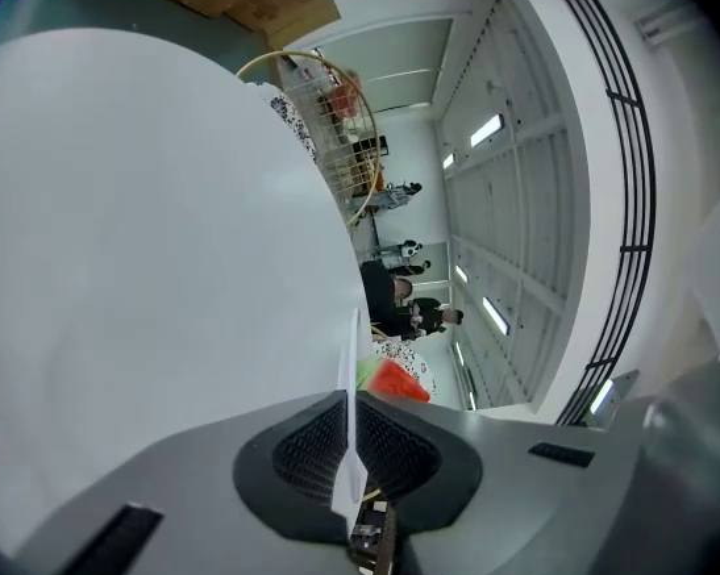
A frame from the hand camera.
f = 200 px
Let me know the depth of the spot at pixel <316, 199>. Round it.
23 cm
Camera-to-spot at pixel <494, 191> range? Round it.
308 cm
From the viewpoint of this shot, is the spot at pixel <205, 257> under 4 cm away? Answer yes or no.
no
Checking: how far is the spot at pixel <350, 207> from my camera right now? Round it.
399 cm
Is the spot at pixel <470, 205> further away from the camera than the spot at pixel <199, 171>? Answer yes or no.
yes
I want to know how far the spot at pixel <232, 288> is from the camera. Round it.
11 cm
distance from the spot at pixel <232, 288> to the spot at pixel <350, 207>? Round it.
423 cm
